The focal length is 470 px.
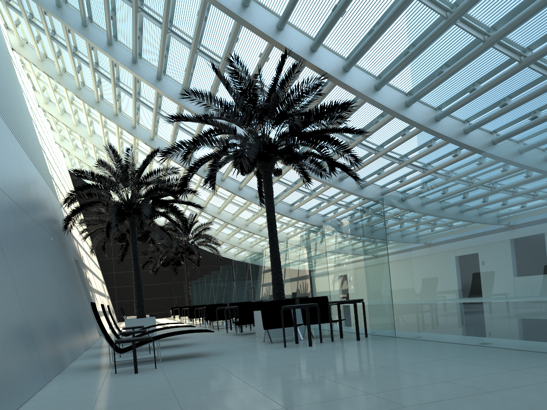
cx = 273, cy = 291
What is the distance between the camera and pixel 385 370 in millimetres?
5397

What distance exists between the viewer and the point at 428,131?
12.6 metres

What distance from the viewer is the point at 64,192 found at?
24337mm

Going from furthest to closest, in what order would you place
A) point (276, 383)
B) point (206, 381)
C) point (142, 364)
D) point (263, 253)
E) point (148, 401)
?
point (263, 253), point (142, 364), point (206, 381), point (276, 383), point (148, 401)

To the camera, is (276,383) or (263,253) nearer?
(276,383)

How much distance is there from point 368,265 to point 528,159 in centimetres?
349

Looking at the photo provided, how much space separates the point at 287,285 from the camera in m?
14.2

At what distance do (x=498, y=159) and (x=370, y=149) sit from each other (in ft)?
32.8

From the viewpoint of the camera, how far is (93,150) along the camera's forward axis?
29.8 m

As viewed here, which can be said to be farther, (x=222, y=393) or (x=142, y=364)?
(x=142, y=364)

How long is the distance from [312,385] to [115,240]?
16624 mm

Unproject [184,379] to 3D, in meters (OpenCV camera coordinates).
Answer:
(-1.15, 1.14, 6.00)

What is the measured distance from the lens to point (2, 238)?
692 cm

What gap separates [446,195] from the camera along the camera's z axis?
7043 millimetres

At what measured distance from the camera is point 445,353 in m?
6.24

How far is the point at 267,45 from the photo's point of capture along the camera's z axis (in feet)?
39.8

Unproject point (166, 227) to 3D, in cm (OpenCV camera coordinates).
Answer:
(-518, -311, 2263)

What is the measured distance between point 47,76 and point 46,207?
12.2 metres

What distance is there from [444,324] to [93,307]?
231 inches

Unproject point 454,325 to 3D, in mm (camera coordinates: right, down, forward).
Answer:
(2766, 517, 7124)

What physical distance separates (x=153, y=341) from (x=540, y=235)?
5571mm

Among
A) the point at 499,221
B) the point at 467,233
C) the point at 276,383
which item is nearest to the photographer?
the point at 276,383

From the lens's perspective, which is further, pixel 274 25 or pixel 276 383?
pixel 274 25
